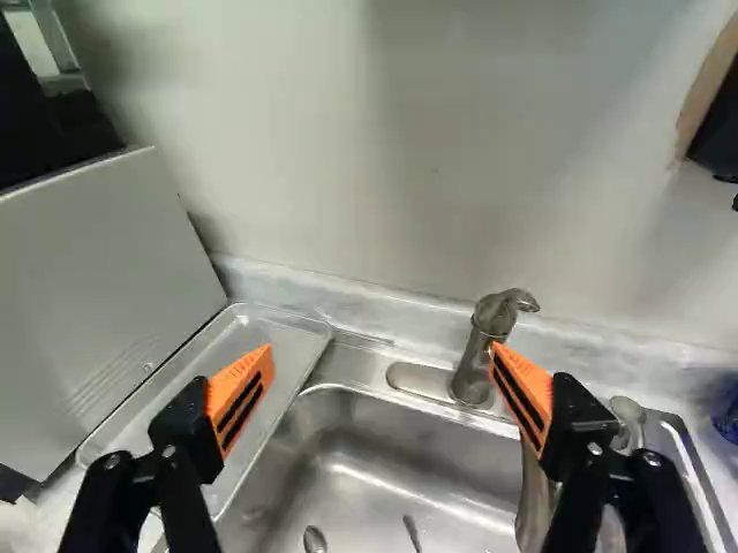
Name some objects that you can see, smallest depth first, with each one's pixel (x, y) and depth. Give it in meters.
1. metal faucet: [494, 317], 0.319 m
2. metal tray: [298, 342], 0.524 m
3. stainless steel sink: [363, 462], 0.527 m

